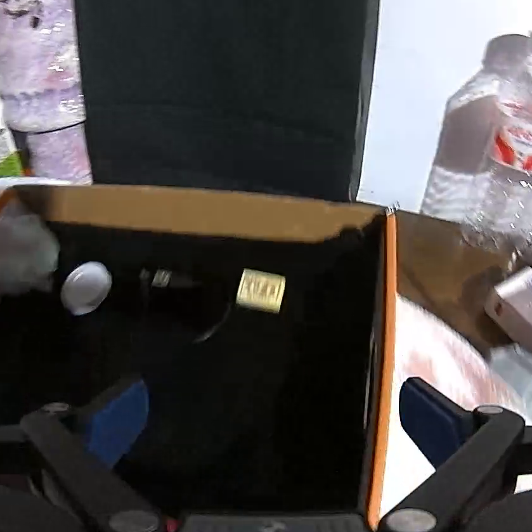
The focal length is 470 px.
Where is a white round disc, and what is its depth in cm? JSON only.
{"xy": [87, 288], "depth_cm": 34.7}
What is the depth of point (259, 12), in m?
0.311
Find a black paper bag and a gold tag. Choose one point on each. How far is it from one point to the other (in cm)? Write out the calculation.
Black paper bag: at (229, 31), depth ≈ 32.9 cm
Gold tag: at (262, 292), depth ≈ 33.8 cm
Difference in the image plane ≈ 20.2 cm
Depth difference = 33.8 - 32.9 = 0.9 cm
Straight-line distance = √(difference in the image plane² + depth difference²) = √(20.2² + 0.9²) = 20.2 cm
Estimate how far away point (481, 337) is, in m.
0.377
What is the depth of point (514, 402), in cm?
26.5
